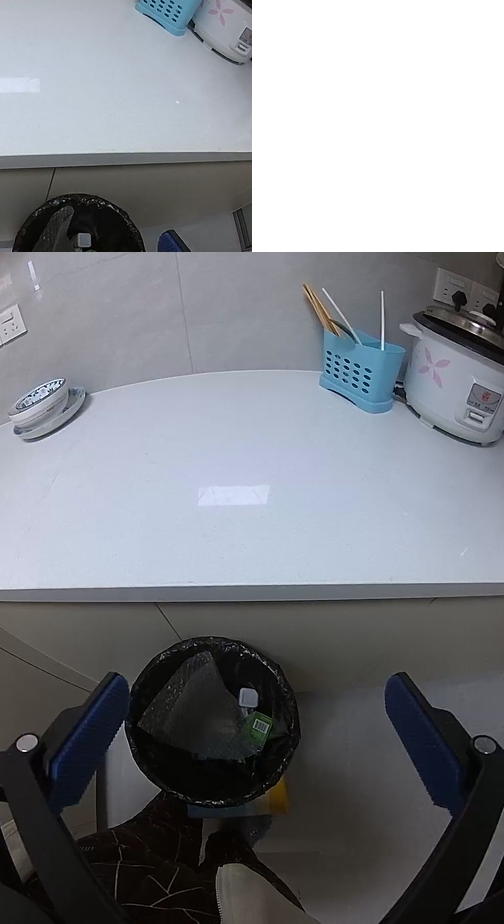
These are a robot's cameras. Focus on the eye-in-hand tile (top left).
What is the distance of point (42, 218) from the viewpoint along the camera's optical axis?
0.464 metres

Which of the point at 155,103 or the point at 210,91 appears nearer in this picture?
the point at 155,103

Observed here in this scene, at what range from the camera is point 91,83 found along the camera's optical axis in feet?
1.381

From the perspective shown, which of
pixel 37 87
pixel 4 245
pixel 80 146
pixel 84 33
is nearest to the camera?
pixel 80 146

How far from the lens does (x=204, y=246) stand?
4.194 feet

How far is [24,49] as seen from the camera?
0.420 meters

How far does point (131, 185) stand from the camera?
53.8cm

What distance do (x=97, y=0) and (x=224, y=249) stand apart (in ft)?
4.743

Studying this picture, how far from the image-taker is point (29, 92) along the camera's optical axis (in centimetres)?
36.2

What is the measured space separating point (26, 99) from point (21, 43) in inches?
5.90

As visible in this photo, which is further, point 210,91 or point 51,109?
point 210,91

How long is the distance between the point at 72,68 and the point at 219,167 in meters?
0.397

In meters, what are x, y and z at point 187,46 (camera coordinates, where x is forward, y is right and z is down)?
(0.652, 0.178, -0.219)

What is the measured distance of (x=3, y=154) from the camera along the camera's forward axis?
0.941 feet

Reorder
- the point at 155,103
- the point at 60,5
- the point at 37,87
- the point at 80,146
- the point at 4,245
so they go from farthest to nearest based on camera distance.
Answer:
the point at 4,245
the point at 60,5
the point at 155,103
the point at 37,87
the point at 80,146

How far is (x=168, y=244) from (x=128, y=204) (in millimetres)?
579

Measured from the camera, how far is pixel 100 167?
1.399 ft

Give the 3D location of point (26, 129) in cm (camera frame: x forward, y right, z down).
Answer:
(32.2, -13.5, 0.3)

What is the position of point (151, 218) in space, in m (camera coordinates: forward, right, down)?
(0.903, 0.108, 0.344)

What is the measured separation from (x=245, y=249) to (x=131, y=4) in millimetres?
1508

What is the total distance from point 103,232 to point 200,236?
95.8 centimetres

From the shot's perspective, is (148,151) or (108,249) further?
(108,249)

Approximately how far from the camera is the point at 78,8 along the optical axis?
22.92 inches
